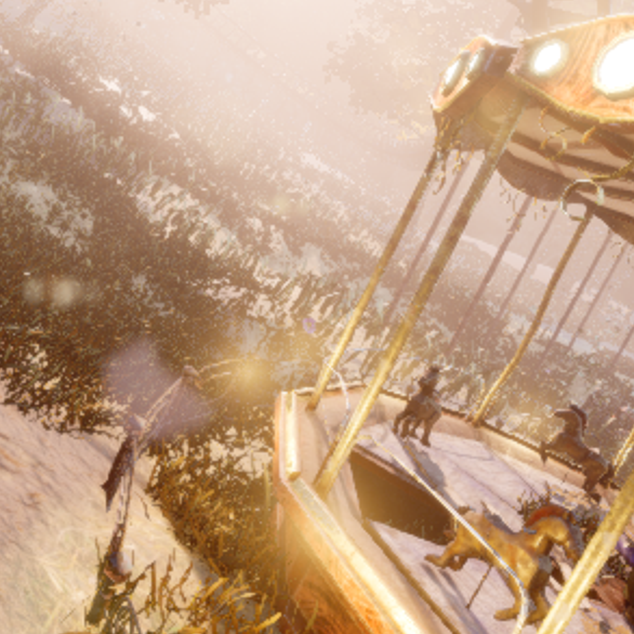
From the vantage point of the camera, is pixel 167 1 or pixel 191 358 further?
pixel 167 1

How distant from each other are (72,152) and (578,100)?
14.8m

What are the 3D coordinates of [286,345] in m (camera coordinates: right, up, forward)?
(-0.67, -0.49, 13.58)

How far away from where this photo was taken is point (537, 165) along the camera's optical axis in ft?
27.4

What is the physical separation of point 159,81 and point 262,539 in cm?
4125

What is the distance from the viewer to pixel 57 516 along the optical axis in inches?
197

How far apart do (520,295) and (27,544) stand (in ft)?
198

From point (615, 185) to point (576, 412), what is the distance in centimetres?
335

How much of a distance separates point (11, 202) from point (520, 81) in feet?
30.5

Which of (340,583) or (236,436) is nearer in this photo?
(340,583)

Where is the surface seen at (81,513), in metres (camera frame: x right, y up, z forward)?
(-1.85, -1.51, 5.32)

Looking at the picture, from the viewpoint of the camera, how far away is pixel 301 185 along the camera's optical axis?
42033mm

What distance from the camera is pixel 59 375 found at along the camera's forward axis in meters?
7.13

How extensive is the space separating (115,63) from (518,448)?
3680 cm

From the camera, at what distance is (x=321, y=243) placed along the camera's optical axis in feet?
98.0

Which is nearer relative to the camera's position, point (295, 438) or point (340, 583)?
point (340, 583)

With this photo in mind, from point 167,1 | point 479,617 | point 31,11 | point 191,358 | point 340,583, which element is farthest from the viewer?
point 167,1

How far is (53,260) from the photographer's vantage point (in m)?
10.3

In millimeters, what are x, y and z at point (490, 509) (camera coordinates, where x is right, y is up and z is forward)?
(1630, -1864, 7608)

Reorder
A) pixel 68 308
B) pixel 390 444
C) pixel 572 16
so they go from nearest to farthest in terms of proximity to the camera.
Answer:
pixel 390 444
pixel 68 308
pixel 572 16

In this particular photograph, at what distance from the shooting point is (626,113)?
4.15 metres

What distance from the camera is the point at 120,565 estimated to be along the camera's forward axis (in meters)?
4.24

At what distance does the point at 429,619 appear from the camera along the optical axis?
4797 millimetres
